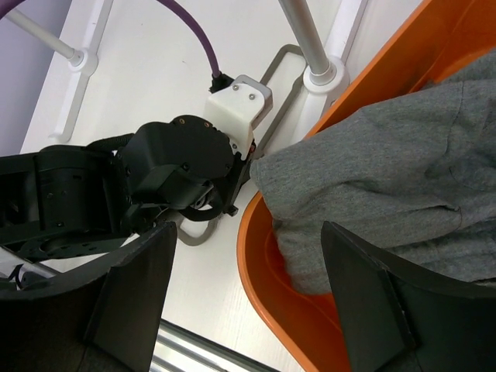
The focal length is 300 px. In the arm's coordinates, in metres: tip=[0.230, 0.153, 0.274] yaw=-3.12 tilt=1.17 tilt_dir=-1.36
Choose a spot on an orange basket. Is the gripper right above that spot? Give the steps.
Orange basket: at (448, 32)
Going straight down, the gripper lands at: (303, 245)
Offset right in the image ~ 0.139 m
Offset up in the image ~ 0.200 m
Image right, in the arm's axes = (cos(yaw), sin(yaw)) = (cos(-3.12), sin(-3.12)) = (-1.000, -0.022)
Image up, in the arm's axes = (-sin(yaw), cos(yaw)) = (0.022, -1.000)
Move = offset right * image right + offset up * image up = 0.139 * (-1.000, -0.022) + 0.200 * (0.022, -1.000) = (-0.135, -0.203) m
Target = tip + move = (0.230, 0.153) + (-0.135, -0.203) = (0.095, -0.050) m
Distance to move = sqrt((-0.135)**2 + (-0.203)**2) = 0.244 m
Lined up (within 0.02 m)? 0.244 >= 0.02, so no
